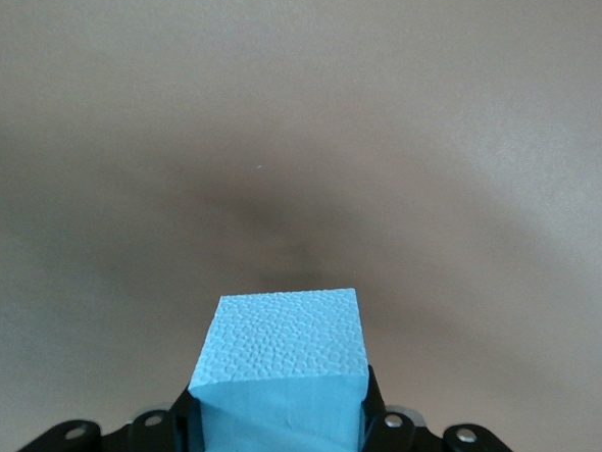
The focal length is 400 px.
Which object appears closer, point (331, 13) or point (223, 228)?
point (331, 13)

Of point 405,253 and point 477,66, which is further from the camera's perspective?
point 405,253

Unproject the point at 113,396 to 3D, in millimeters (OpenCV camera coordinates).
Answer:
(-136, 124, 286)

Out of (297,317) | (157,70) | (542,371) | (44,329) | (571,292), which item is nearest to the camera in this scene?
(297,317)

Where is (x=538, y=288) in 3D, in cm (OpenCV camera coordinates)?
(18.6, 4.9, 30.3)

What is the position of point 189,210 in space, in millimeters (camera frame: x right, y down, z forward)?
(-67, -9, 238)

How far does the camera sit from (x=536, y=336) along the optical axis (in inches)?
12.69

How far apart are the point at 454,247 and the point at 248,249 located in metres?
0.14

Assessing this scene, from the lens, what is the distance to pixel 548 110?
0.807ft

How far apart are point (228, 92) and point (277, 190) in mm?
62

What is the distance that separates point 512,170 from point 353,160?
111 millimetres

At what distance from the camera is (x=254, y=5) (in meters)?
0.20

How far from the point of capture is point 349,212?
0.25m

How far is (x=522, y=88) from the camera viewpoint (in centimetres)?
23.8

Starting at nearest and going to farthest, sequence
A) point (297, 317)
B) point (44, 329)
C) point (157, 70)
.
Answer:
point (297, 317)
point (157, 70)
point (44, 329)

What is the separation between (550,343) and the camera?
0.33 metres

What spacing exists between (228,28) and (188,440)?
0.18 meters

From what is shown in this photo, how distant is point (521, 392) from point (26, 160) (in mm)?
415

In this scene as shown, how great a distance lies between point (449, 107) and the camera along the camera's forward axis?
23.5 centimetres

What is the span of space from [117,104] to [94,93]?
1.2 cm

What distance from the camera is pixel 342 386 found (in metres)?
0.12

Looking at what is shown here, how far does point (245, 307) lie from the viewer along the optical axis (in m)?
0.17
